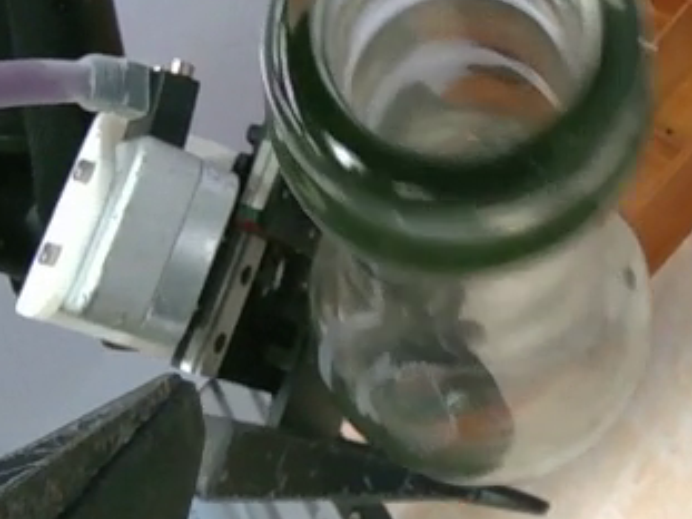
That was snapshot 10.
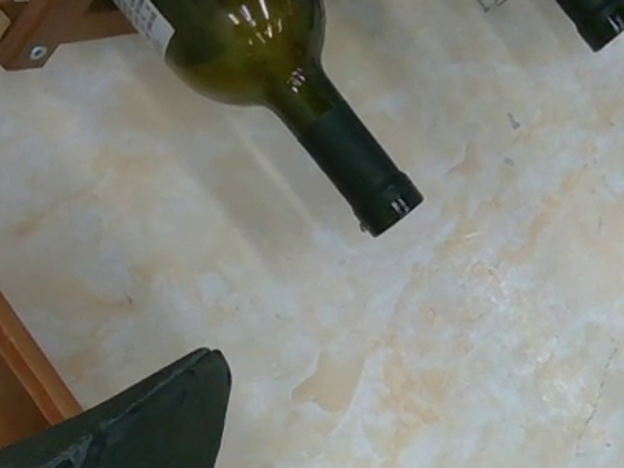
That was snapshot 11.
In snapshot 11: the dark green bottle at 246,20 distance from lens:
304 millimeters
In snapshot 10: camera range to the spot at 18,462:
111 millimeters
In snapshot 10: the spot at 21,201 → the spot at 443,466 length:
162 millimeters
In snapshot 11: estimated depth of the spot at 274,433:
373 millimeters
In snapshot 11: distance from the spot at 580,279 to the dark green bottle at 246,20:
243 millimeters
